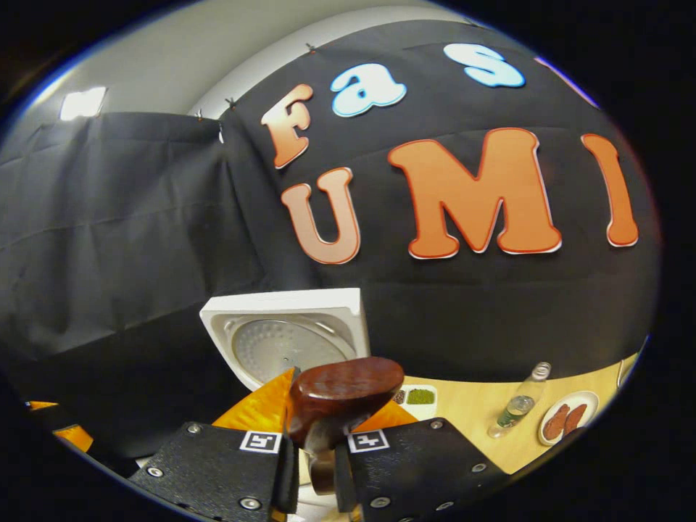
Comparing how far the spot at (307, 329) and the spot at (233, 230) are from the camera, the nearer is the spot at (307, 329).
The direct distance between the spot at (233, 230) and the spot at (446, 177) works out to 90.1 cm.
As the crow flies, the spot at (364, 219) to the spot at (461, 386) is 58.4 cm.
Compared with the spot at (461, 386), the spot at (176, 119) is farther from the lens by 27.8 cm.
The segment joining the spot at (135, 317) and the spot at (176, 119) has a length of 115.3 cm.
